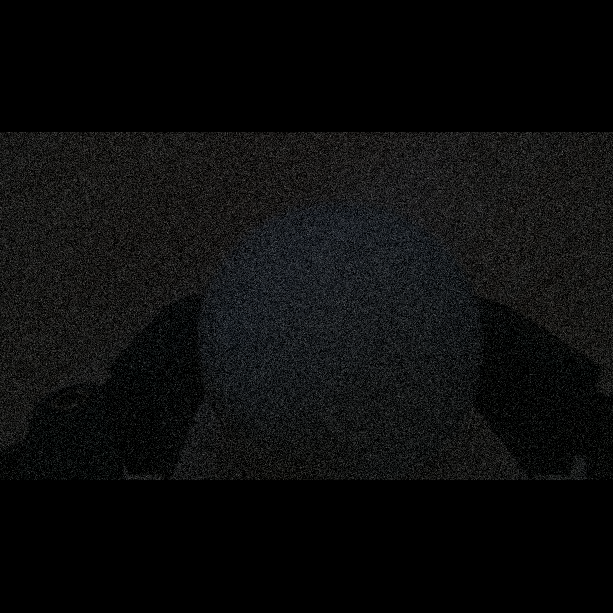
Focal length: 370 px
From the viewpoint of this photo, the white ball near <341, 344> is 70 mm away.
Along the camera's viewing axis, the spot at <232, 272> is 78 mm out.
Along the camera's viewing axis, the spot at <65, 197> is 142 mm out.
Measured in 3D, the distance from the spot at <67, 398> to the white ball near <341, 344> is 50 mm.
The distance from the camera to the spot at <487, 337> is 85 mm.
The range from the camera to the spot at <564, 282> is 137 mm.
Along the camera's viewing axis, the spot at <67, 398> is 64 mm out.
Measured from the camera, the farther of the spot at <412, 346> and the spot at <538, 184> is the spot at <538, 184>.
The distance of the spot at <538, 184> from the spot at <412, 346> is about 117 mm.
